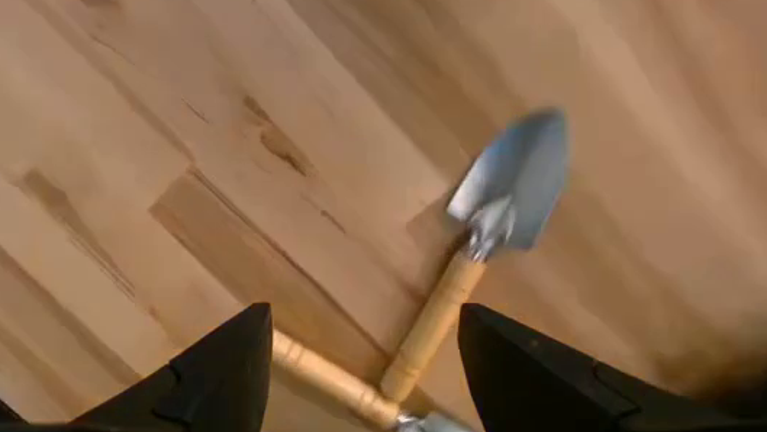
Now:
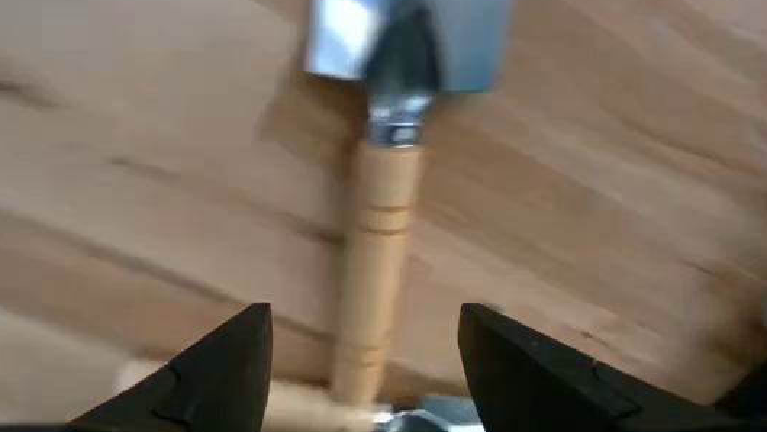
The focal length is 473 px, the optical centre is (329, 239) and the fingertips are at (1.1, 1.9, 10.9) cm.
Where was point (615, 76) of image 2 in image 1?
[592, 268]
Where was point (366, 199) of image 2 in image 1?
[448, 281]
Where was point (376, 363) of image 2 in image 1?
[415, 377]
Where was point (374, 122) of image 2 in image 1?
[470, 246]
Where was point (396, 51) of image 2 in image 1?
[490, 215]
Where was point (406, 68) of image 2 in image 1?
[495, 227]
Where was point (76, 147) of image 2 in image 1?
[306, 198]
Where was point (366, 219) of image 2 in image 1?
[443, 291]
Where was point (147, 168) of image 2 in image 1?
[336, 223]
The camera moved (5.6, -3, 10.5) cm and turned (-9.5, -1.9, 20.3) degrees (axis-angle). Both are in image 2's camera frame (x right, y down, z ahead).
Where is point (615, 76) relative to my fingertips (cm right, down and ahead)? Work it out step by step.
In image 1: (592, 268)
Lens distortion: small, but there's too little parallax to triangulate reliably
Depth by eye ≈ 12.2 cm
Right of the camera ≈ 7.5 cm
Down from the camera ≈ -4.3 cm
Offset = (right, down, depth) - fingertips = (7.5, -4.3, 12.2) - (1.1, 1.9, 10.9) = (6.4, -6.2, 1.3) cm
Between the fingers? no
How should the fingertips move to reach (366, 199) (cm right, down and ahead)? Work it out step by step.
In image 1: (448, 281)
Lens distortion: small
Without the rotation = (448, 281) rotated by (9.5, 1.9, -20.3) degrees = (459, 157)
Shift in x = 459 - 366 = 93 px
Pixels from centre = 459 - 329 = 130 px
Depth = (focal length · move right - pixels from centre · move ahead) / shift = (473 · 5.6 - 130 · 10.5) / 93 = (2648.8 - 1365) / 93 = 1283.8 / 93 = 13.8 cm
Right of the camera = (x - centre x) · depth / focal length = (366 - 329) · 13.8 / 473 = 1.1 cm
Down from the camera = (y - centre y) · depth / focal length = (199 - 239) · 13.8 / 473 = -1.2 cm
Offset = (right, down, depth) - fingertips = (1.1, -1.2, 13.8) - (1.1, 1.9, 10.9) = (0.0, -3.1, 2.9) cm
Between the fingers? no
